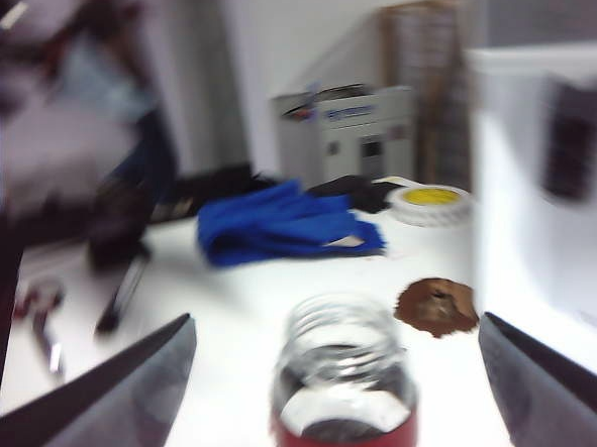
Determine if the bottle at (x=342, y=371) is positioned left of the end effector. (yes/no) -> No
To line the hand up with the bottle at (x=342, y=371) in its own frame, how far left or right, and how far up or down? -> Right: 0.013 meters / down: 0.063 meters
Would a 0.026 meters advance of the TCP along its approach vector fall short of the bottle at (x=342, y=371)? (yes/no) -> Yes
